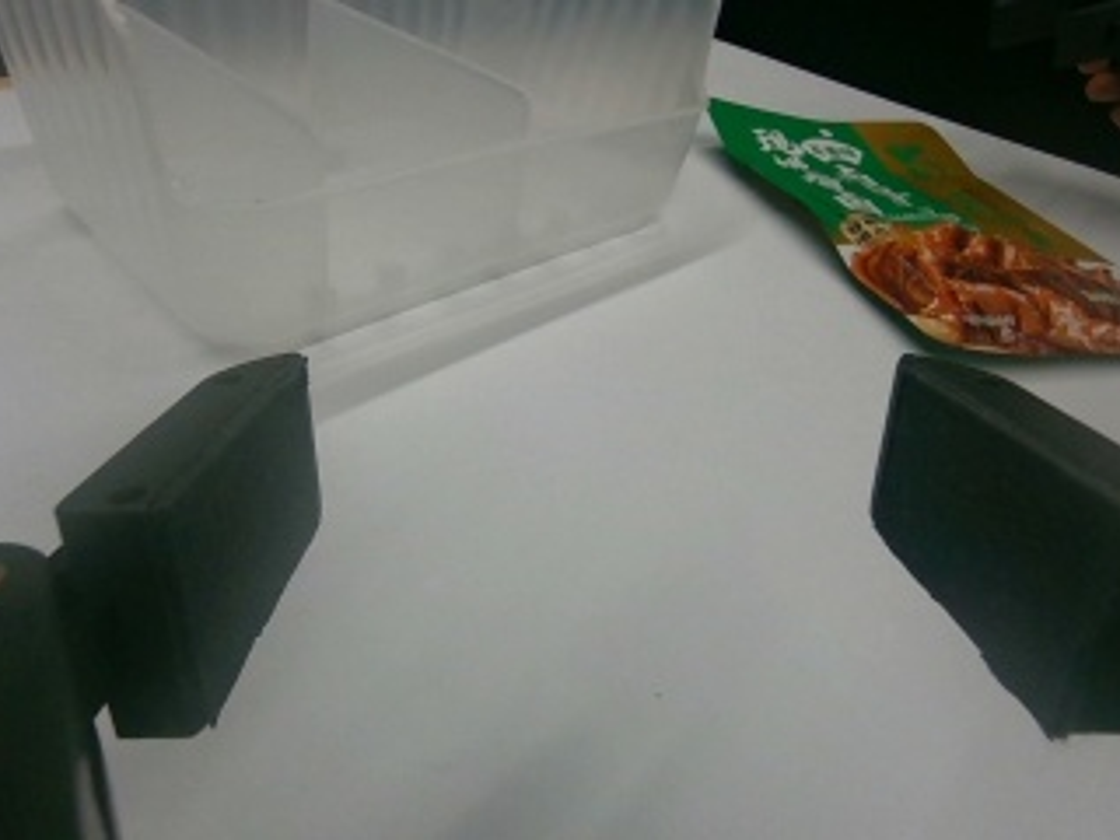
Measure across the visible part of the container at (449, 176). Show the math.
True span ≈ 23.0 cm
Edges: (50, 173), (677, 173)
Span in pixels = 677 - 50 = 627 px
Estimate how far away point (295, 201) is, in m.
0.193
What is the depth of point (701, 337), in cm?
27.1
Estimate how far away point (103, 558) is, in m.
0.070
